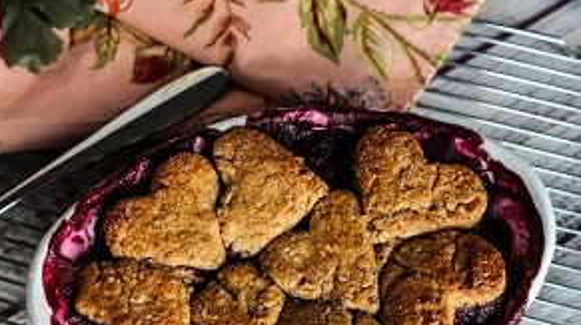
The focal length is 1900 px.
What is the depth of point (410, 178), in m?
0.750
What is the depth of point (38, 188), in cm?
80.7
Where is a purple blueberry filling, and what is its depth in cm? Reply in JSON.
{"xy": [334, 168], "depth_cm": 77.0}
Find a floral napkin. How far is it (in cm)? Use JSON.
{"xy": [246, 18], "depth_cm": 83.9}
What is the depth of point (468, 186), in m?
0.745
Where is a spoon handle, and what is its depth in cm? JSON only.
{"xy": [118, 134], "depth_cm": 81.0}
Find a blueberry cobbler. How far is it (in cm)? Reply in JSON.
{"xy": [292, 274], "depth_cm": 74.3}
